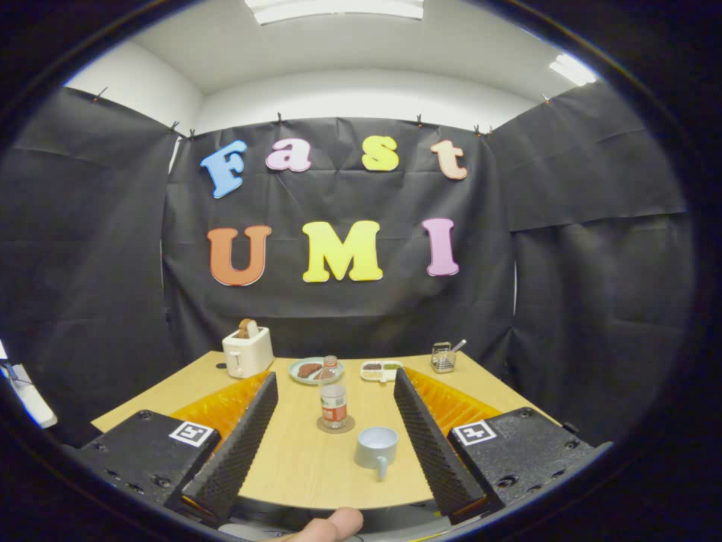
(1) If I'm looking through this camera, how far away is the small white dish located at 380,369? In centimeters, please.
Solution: Roughly 84 centimeters.
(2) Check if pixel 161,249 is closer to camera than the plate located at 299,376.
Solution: No.
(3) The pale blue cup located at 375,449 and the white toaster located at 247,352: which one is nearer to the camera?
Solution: The pale blue cup.
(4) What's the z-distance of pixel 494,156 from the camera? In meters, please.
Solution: 1.12 meters from the camera.
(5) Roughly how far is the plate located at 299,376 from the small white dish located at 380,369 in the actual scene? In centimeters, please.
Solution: Looks like 30 centimeters.
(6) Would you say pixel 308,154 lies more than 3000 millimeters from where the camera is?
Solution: No.
